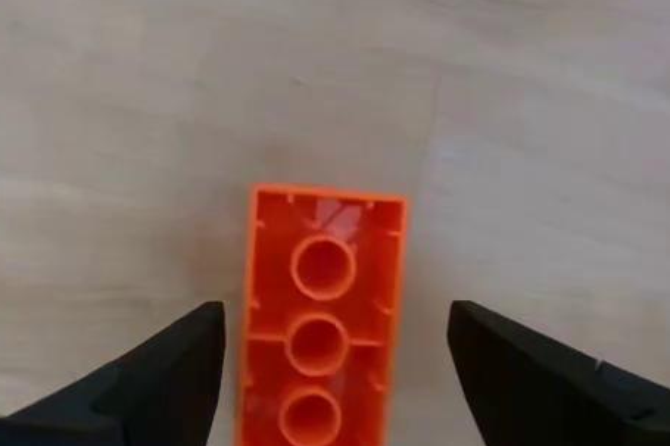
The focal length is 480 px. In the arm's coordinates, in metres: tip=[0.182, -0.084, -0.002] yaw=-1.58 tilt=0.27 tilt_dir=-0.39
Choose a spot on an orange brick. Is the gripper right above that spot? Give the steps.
Orange brick: pixel (323, 356)
Spot straight below the gripper: (336, 318)
Error right in the image ≈ -0.006 m
Error up in the image ≈ -0.001 m
Image right, in the arm's axes = (cos(yaw), sin(yaw)) = (cos(-1.58), sin(-1.58)) = (-0.009, -1.000)
Image up, in the arm's axes = (-sin(yaw), cos(yaw)) = (1.000, -0.009)
Move = error right × image right + error up × image up = -0.006 × (-0.009, -1.000) + (-0.001) × (1.000, -0.009) = (-0.001, 0.006) m
New position = tip + move = (0.182, -0.084) + (-0.001, 0.006) = (0.181, -0.078) m
Length of the move = √((-0.001)² + 0.006²) = 0.006 m
Lined up (within 0.02 m)? 0.006 < 0.02, so yes
